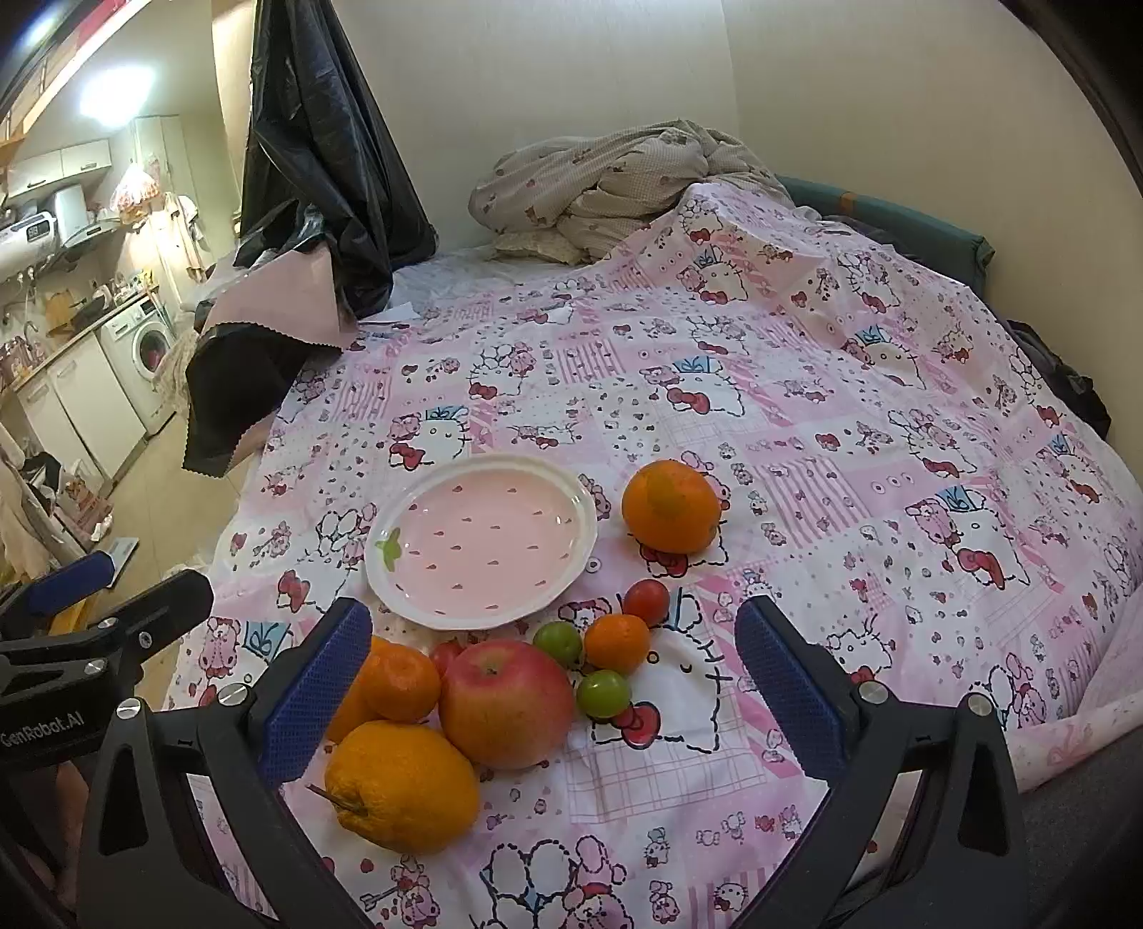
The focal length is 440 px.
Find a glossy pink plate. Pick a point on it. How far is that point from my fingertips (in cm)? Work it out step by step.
Where the fingertips would meet: at (557, 596), depth ≈ 12.9 cm
Glossy pink plate: at (482, 542), depth ≈ 38.8 cm
Ahead = object depth - fingertip depth = 38.8 - 12.9 = 25.9 cm
Right of the fingertips ≈ -6.5 cm
Down from the fingertips ≈ 2.4 cm
Total distance = √(ahead² + right² + down²) = √(25.9² + (-6.5)² + 2.4²) = 26.8 cm
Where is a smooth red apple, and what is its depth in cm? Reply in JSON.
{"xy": [507, 703], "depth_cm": 20.9}
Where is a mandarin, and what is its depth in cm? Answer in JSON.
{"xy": [401, 682], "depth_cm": 20.9}
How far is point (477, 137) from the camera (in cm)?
125.9
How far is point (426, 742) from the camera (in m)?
0.20
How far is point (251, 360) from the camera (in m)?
0.51
